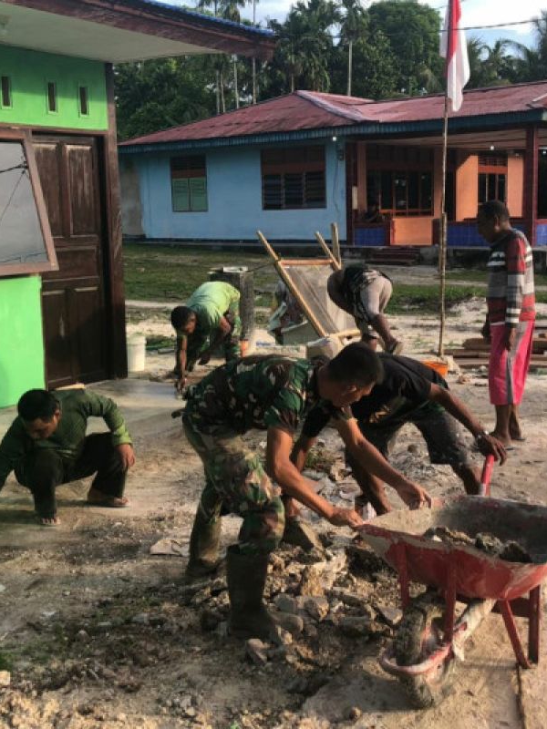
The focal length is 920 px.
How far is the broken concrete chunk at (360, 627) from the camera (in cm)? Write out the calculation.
Edge pixels: (337, 626), (376, 628)
True size ~ 16.4 cm
Size in pixels = sqrt((376 - 337)**2 + (628 - 626)**2) = 39 px
Depth = focal length * true size / size in pixels = 920 * 16.4 / 39 = 386.9 cm
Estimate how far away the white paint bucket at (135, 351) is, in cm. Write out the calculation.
Edge pixels: (136, 333), (136, 373)
True size ~ 40.3 cm
Size in pixels = 373 - 333 = 40 px
Depth = focal length * true size / size in pixels = 920 * 40.3 / 40 = 926.9 cm
